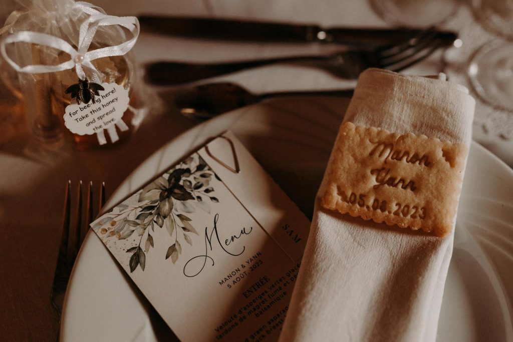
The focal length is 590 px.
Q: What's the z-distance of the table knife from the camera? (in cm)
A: About 36.4 centimeters.
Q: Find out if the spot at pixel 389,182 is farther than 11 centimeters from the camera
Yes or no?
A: Yes.
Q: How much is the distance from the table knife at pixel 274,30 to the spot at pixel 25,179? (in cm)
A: About 17.0 centimeters.
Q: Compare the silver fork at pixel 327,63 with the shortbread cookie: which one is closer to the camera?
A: The shortbread cookie.
